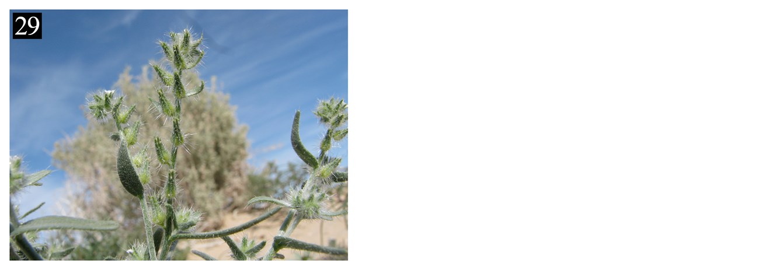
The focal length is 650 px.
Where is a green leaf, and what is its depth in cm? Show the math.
Position in the image: (63, 224)
Edges: (10, 232), (118, 223)
Size in the image = √((118 - 10)² + (232 - 223)²) = 108 px
Real size ≈ 2.5 cm
Distance = focal length · real size / size in the image = 650 · 2.5 / 108 = 15.0 cm
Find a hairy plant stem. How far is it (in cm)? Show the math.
Position in the image: (225, 231)
Edges: (169, 241), (281, 209)
Size in the image = √((281 - 169)² + (241 - 209)²) = 116 px
Real size ≈ 3.1 cm
Distance = focal length · real size / size in the image = 650 · 3.1 / 116 = 17.4 cm
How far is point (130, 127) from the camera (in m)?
0.18
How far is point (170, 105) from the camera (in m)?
0.18
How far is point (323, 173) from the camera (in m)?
0.19
